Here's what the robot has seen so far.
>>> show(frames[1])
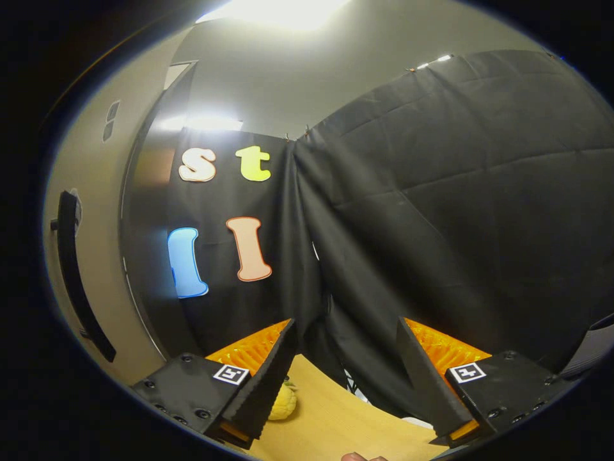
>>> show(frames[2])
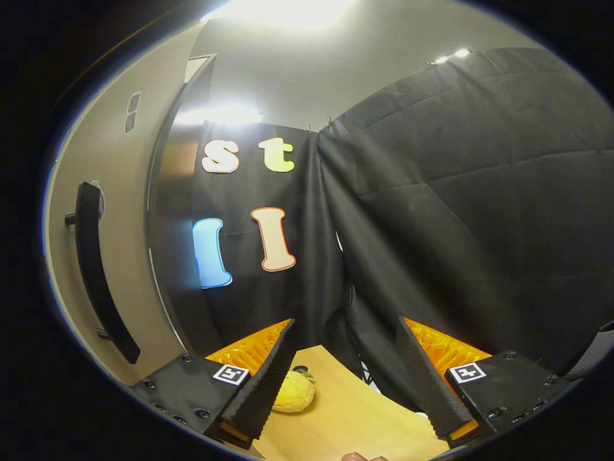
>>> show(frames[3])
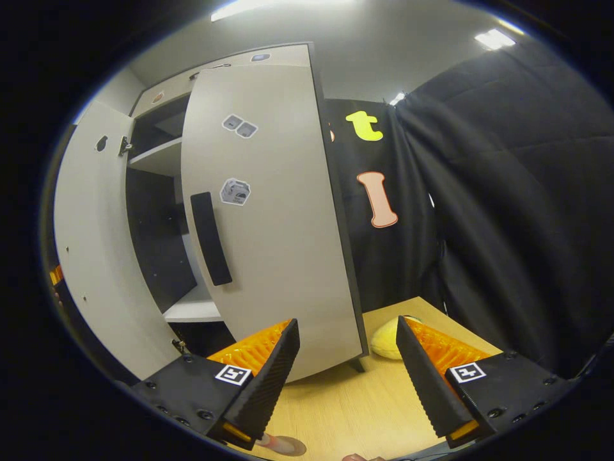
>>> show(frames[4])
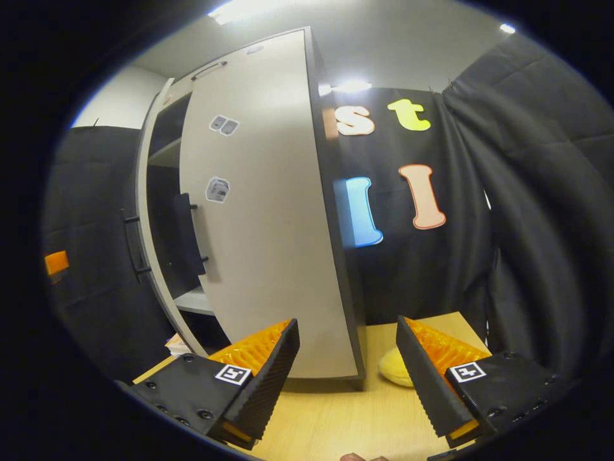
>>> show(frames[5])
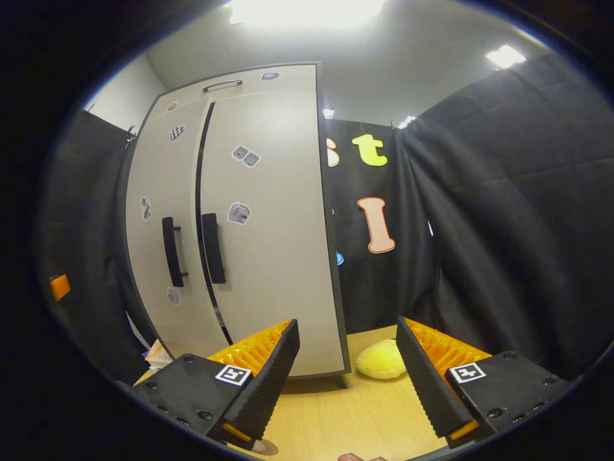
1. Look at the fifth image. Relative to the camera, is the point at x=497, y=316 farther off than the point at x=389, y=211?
No
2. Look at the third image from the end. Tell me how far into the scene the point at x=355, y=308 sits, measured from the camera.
The camera is 39 centimetres from the point at x=355, y=308.
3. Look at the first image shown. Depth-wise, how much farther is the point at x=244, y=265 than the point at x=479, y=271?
The point at x=244, y=265 sits 44 centimetres further back.
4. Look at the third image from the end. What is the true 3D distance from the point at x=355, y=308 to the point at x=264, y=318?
~19 centimetres
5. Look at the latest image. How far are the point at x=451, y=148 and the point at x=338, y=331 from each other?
About 104 centimetres, straight-line.
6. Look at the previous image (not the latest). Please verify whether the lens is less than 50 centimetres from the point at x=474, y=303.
No
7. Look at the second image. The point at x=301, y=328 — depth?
89 centimetres, roughly.
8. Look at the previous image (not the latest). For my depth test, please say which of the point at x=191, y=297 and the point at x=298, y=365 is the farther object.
That's the point at x=191, y=297.
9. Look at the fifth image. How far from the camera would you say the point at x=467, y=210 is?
Looks like 71 centimetres.
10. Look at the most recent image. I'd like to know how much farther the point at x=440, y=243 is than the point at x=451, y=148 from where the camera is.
15 centimetres behind.
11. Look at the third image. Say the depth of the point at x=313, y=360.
I'd say 37 centimetres.
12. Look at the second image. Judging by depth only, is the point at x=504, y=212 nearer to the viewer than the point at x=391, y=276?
Yes
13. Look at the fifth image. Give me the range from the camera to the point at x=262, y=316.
About 38 centimetres.
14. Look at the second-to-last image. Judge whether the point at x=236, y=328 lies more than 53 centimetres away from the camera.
No
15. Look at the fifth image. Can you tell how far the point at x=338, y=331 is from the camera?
Estimated at 40 centimetres.
